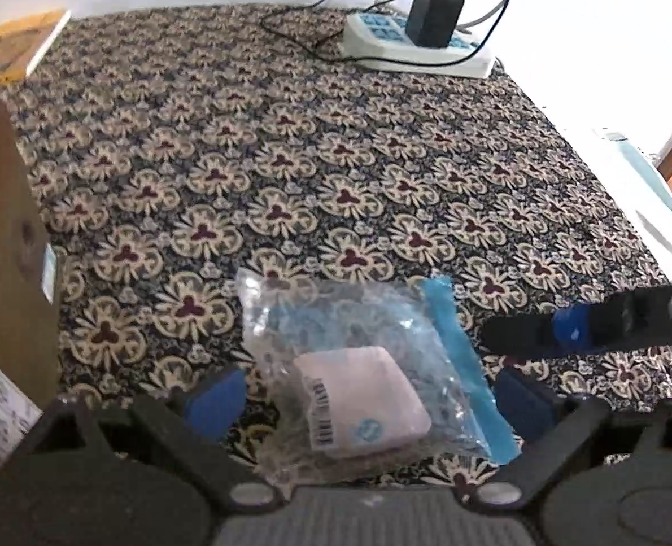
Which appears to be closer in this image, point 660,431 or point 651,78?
point 660,431

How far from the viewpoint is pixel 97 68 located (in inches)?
13.23

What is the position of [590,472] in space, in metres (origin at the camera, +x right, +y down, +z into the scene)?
(0.044, 0.035, 0.057)

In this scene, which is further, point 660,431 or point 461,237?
point 461,237

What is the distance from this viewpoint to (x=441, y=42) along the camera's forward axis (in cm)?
38.4

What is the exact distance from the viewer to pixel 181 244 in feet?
0.765

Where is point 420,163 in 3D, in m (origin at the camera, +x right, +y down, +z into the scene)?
(0.066, -0.086, 0.318)

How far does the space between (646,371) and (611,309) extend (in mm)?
164

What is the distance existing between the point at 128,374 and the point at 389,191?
20.5 cm

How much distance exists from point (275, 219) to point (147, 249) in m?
0.081

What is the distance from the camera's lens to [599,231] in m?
0.312

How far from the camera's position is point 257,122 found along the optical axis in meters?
0.314

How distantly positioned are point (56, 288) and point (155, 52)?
29.5 centimetres

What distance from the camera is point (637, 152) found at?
68.9 centimetres

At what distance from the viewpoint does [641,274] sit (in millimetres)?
292

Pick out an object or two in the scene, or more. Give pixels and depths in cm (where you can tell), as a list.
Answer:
- flower-patterned bedspread (306, 165): 29.1 cm
- clear plastic bag (363, 374)
- power strip (420, 46): 38.9 cm

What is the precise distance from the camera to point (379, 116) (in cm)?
35.1

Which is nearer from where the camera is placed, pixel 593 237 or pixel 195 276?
pixel 195 276
